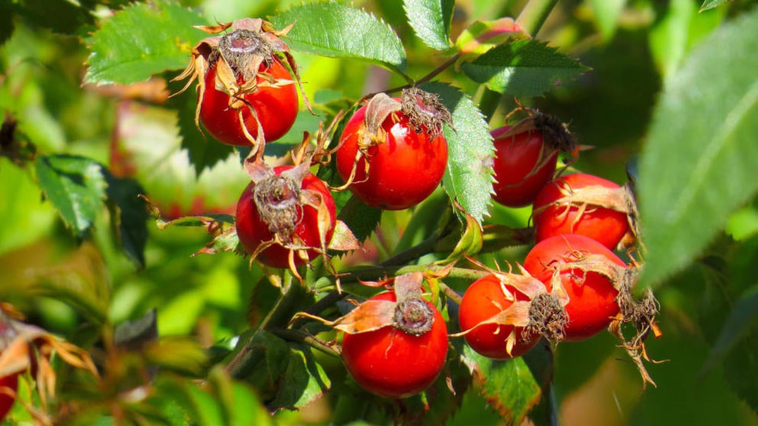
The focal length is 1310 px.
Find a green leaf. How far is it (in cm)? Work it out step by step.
Position in the image: (467, 152)
Edge pixels: (453, 87), (481, 222)
Span in the image = √((481 − 453)² + (222 − 87)²) = 138 px
Physical span ≈ 2.0 cm
Distance from the camera = focal length × physical span ÷ span in the image = 1310 × 2.0 ÷ 138 = 19.0 cm
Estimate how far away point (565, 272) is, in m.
0.187
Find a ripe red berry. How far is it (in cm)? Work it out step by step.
Position in the image: (394, 150)
Edge pixels: (364, 201), (429, 94)
Span in the image = √((429 − 364)² + (201 − 94)²) = 125 px
Physical span ≈ 1.8 cm
Distance from the camera = focal length × physical span ÷ span in the image = 1310 × 1.8 ÷ 125 = 18.9 cm
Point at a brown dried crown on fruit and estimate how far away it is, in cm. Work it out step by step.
Position in the image: (237, 59)
Edge pixels: (172, 80), (290, 27)
Span in the image = √((290 − 172)² + (80 − 27)²) = 129 px
Physical span ≈ 1.8 cm
Distance from the camera = focal length × physical span ÷ span in the image = 1310 × 1.8 ÷ 129 = 18.3 cm
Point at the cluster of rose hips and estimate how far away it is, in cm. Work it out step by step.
Position in the image: (401, 182)
Edge pixels: (181, 76), (651, 322)
Span in the image = √((651 − 181)² + (322 − 76)²) = 530 px
Physical span ≈ 7.5 cm
Distance from the camera = focal length × physical span ÷ span in the image = 1310 × 7.5 ÷ 530 = 18.5 cm
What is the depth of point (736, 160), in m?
0.126
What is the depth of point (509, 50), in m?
0.200
